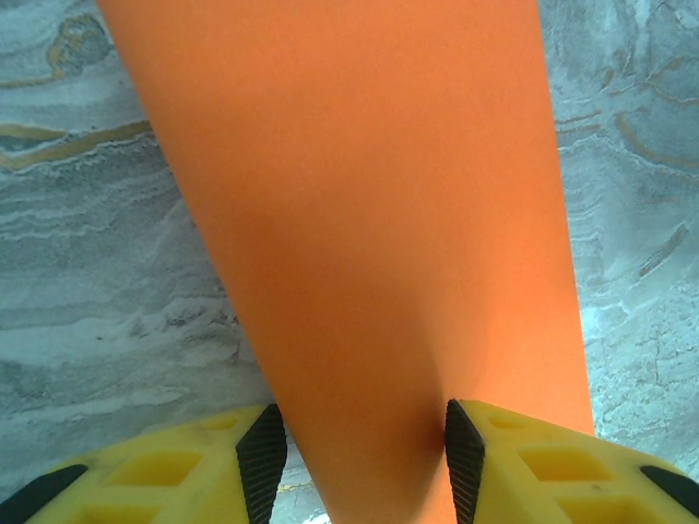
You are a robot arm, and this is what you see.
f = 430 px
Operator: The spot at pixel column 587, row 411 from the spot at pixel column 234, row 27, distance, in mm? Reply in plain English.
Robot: A string stretched from the spot at pixel column 587, row 411 to the spot at pixel column 234, row 27 would measure 143 mm.
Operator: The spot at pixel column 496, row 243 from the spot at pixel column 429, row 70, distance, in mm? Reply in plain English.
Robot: A string stretched from the spot at pixel column 496, row 243 to the spot at pixel column 429, row 70 would measure 43 mm.
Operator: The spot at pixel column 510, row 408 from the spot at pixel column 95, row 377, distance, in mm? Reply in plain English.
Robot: A string stretched from the spot at pixel column 510, row 408 to the spot at pixel column 95, row 377 would measure 101 mm.
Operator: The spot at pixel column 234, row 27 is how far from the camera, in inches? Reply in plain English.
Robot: From where the picture was taken, the spot at pixel column 234, row 27 is about 2.7 in away.
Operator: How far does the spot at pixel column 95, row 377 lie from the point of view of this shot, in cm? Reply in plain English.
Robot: The estimated depth of the spot at pixel column 95, row 377 from the camera is 7.6 cm.
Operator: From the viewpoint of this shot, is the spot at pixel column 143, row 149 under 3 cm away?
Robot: no
